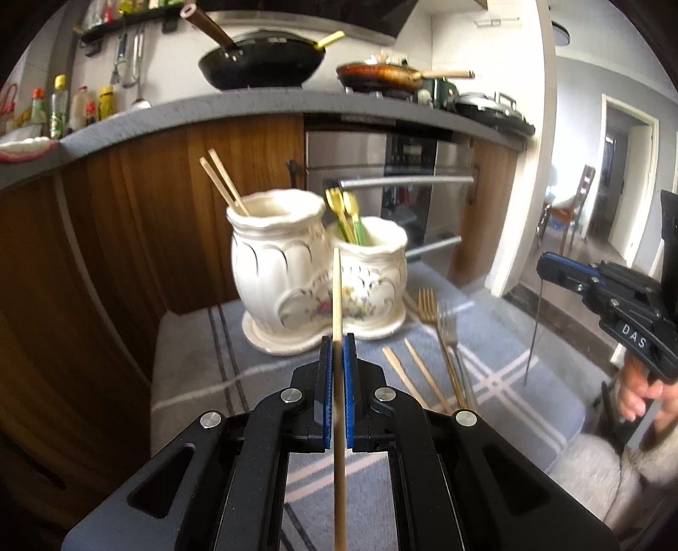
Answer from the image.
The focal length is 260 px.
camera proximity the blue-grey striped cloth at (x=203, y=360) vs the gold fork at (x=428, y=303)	The blue-grey striped cloth
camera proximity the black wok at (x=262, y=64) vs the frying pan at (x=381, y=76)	The black wok
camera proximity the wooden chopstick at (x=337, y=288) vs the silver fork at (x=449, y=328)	The wooden chopstick
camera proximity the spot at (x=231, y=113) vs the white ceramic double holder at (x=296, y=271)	The white ceramic double holder at (x=296, y=271)
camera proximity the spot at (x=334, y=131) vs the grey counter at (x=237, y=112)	The grey counter at (x=237, y=112)
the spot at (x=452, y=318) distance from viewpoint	12.8 in
